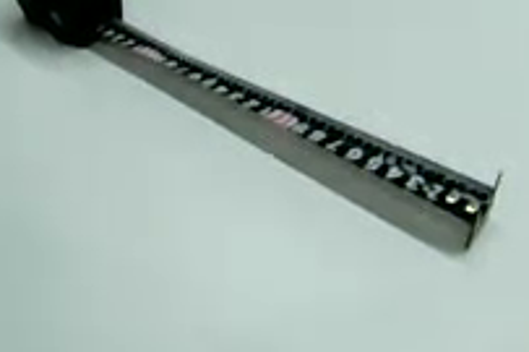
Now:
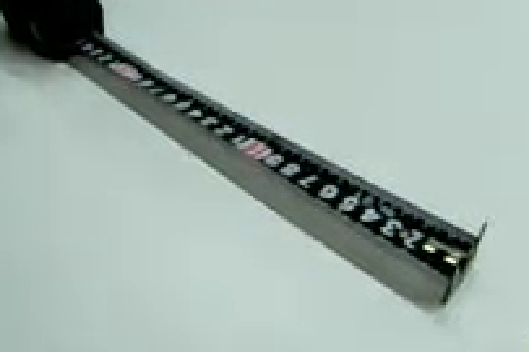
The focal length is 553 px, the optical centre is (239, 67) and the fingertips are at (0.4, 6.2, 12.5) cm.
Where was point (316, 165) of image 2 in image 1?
[341, 131]
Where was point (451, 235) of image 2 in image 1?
[469, 187]
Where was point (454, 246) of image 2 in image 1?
[473, 196]
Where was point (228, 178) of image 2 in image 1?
[256, 146]
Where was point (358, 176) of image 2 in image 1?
[380, 138]
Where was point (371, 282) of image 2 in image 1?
[394, 233]
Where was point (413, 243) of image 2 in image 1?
[435, 196]
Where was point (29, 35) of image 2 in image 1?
[51, 22]
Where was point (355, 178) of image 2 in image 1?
[378, 140]
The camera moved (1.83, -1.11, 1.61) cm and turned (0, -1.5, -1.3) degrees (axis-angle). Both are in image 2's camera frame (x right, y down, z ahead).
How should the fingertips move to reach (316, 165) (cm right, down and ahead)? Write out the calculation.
In image 1: (341, 131)
Lens distortion: small
Corrected for the turn = (341, 131) rotated by (0, 1.5, 1.3) degrees = (355, 134)
Disparity in x = 355 - 316 = 39 px
Pixels from centre = 355 - 239 = 116 px
Depth = (focal length * move right - pixels from centre * move ahead) / disparity = (553 * 1.83 - 116 * 1.61) / 39 = (1011.99 - 186.76) / 39 = 825.23 / 39 = 21.2 cm
Right of the camera = (x - centre x) * depth / focal length = (316 - 239) * 21.2 / 553 = 3.0 cm
Down from the camera = (y - centre y) * depth / focal length = (165 - 67) * 21.2 / 553 = 3.8 cm
Offset = (right, down, depth) - fingertips = (3.0, 3.8, 21.2) - (0.4, 6.2, 12.5) = (2.6, -2.4, 8.7) cm
Would closing now pinch that exact spot? no
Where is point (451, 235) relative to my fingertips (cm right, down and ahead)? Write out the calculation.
In image 1: (469, 187)
Lens distortion: too large to triangulate
Estimated depth ~ 18.0 cm
Right of the camera ~ 7.5 cm
Down from the camera ~ 6.0 cm
Offset = (right, down, depth) - fingertips = (7.5, 6.0, 18.0) - (0.4, 6.2, 12.5) = (7.1, -0.2, 5.5) cm
Would closing now pinch that exact spot? no
